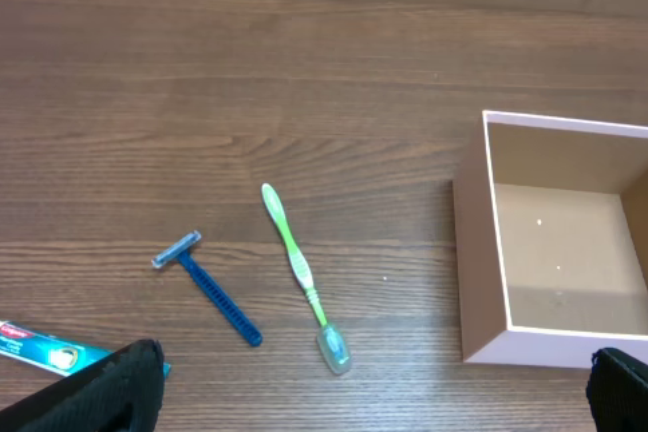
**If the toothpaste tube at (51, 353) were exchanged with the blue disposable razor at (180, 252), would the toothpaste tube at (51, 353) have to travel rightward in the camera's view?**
Yes

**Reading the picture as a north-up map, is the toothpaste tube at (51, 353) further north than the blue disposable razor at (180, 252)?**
No

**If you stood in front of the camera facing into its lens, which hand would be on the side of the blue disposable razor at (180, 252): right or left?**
Right

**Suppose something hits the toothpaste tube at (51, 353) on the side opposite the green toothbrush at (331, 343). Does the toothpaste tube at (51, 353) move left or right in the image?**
Right

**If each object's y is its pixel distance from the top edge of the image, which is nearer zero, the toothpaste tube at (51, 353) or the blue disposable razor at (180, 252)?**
The blue disposable razor

